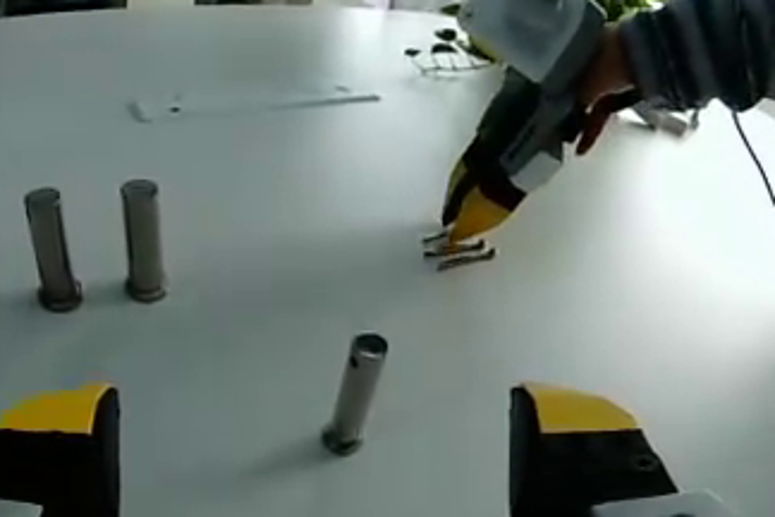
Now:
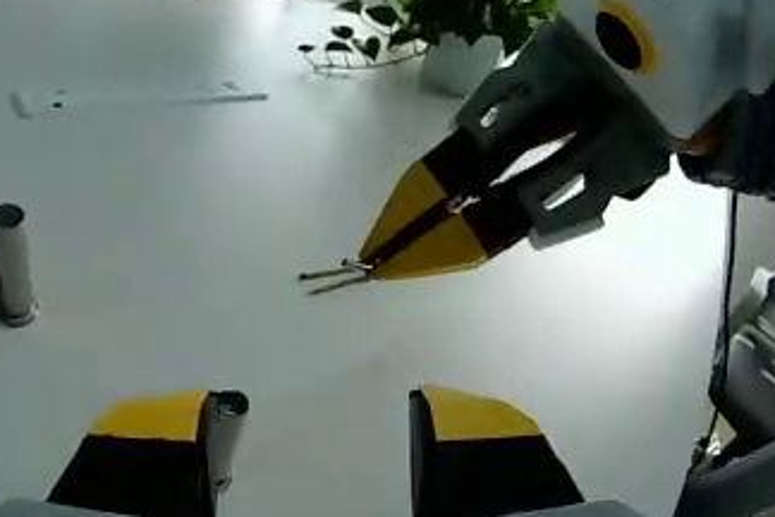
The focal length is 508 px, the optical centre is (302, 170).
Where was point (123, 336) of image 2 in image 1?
[254, 309]
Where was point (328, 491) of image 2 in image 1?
[459, 453]
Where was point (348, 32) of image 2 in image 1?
[451, 34]
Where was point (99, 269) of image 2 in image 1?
[228, 250]
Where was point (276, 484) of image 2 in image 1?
[408, 446]
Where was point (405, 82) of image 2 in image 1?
hidden
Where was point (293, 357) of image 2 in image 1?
[422, 327]
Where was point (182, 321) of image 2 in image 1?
[313, 296]
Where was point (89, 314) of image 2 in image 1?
[220, 290]
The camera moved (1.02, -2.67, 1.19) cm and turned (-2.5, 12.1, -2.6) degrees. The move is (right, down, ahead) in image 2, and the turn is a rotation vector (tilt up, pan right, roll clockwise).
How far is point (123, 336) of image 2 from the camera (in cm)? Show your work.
Same point in image 1: (254, 309)
Lens distortion: too large to triangulate
Depth: about 25.0 cm
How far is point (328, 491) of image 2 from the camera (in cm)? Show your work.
Same point in image 1: (459, 453)
Lens distortion: too large to triangulate
Depth: about 20.0 cm
